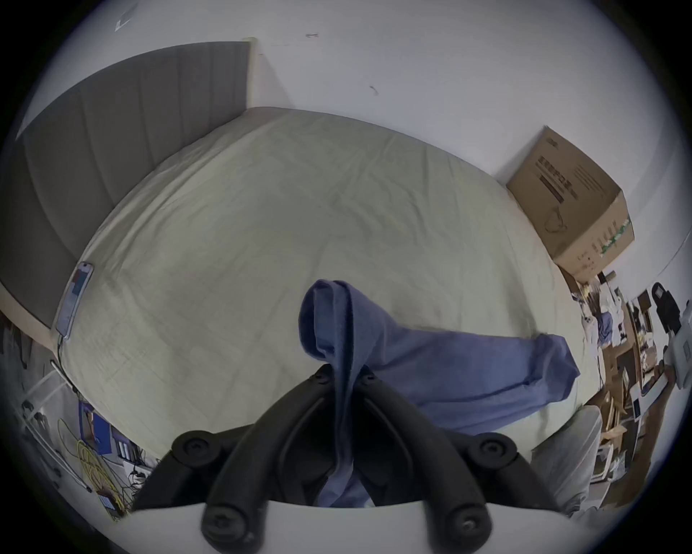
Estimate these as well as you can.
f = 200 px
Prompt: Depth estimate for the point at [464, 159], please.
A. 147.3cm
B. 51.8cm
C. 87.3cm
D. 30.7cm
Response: C. 87.3cm

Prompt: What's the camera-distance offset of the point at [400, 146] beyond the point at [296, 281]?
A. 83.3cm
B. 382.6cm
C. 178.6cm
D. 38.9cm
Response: D. 38.9cm

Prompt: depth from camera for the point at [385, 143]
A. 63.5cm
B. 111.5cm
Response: A. 63.5cm

